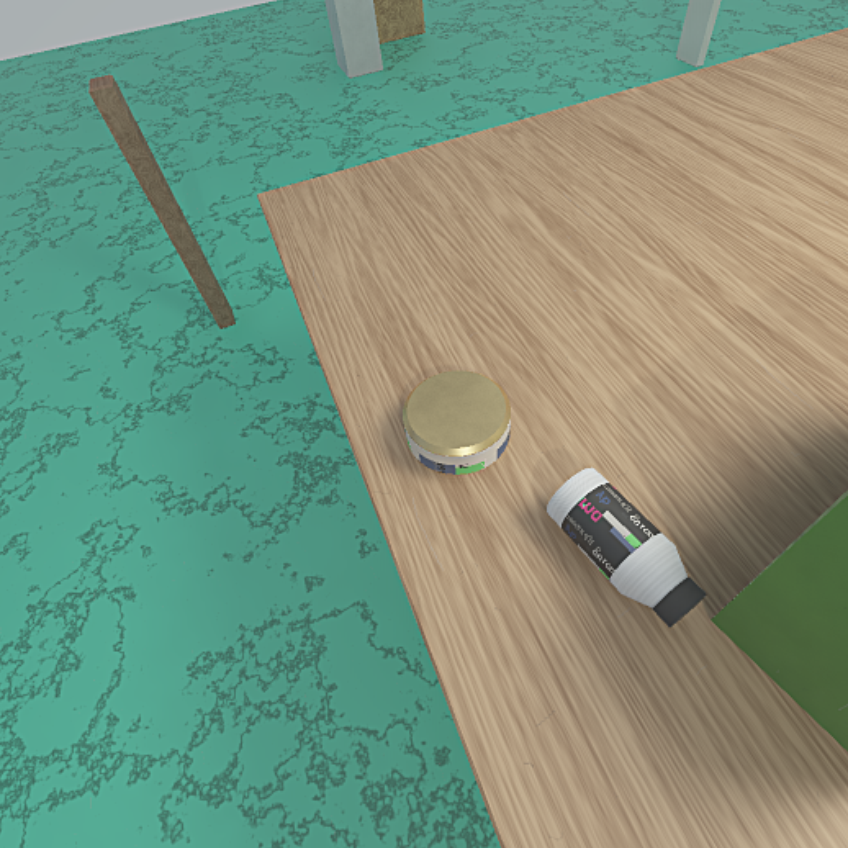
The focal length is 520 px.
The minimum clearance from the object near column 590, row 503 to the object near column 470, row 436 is 60 millimeters.
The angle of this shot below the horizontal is 53°.
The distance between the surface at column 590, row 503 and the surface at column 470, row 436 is 99 millimeters.
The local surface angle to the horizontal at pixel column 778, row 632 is 90°.
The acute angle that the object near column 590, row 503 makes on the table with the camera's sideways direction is 57°.
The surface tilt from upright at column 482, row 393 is 90°.
